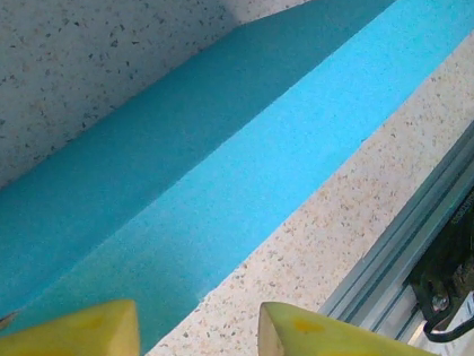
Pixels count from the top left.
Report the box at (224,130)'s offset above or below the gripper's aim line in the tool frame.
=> 0.028 meters up relative to the gripper axis.
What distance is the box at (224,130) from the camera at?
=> That's 0.116 meters.
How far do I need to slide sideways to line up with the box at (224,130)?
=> Approximately 0.007 meters right.
